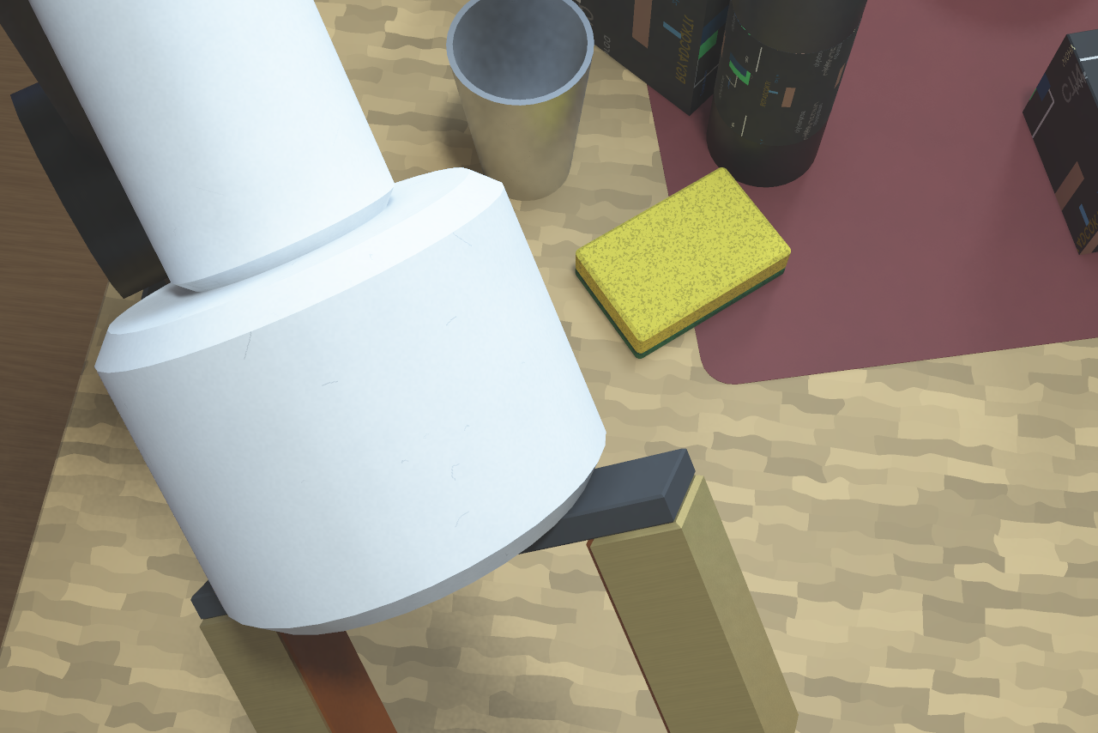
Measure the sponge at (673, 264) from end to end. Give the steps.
Actual size ≈ 9.5 cm
Edge pixels: (600, 309), (761, 212)
Apparent size = √((761 − 600)² + (309 − 212)²) = 188 px
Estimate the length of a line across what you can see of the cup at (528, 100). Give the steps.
Actual size ≈ 5.7 cm
Edge pixels: (461, 100), (583, 100)
Apparent size = 583 − 461 = 122 px
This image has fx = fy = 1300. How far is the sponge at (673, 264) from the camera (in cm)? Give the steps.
Depth = focal length × actual size ÷ apparent size = 1300 × 9.5 ÷ 188 = 65.7 cm
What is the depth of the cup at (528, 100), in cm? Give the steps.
Depth = focal length × actual size ÷ apparent size = 1300 × 5.7 ÷ 122 = 60.7 cm
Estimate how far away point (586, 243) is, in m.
0.67
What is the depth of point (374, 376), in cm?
21.3
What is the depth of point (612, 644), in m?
0.59
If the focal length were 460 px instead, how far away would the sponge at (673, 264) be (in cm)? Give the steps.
Depth = focal length × actual size ÷ apparent size = 460 × 9.5 ÷ 188 = 23.2 cm
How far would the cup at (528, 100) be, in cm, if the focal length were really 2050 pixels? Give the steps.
Depth = focal length × actual size ÷ apparent size = 2050 × 5.7 ÷ 122 = 95.8 cm
